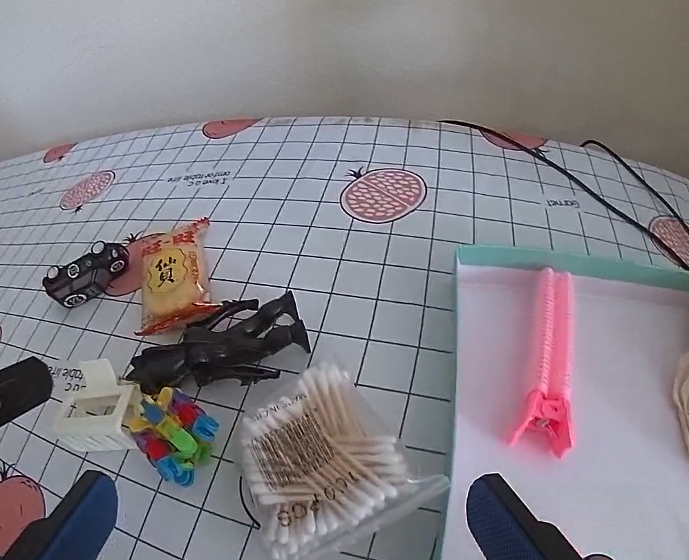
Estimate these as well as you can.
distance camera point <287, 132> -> Roughly 0.412 m from the viewpoint.
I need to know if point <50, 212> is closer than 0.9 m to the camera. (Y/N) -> Y.
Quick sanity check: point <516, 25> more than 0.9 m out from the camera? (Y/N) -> N.
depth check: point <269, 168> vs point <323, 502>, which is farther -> Point <269, 168> is more distant.
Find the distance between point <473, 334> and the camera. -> Approximately 0.236 m.
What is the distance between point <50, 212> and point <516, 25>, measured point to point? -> I get 0.541 m.
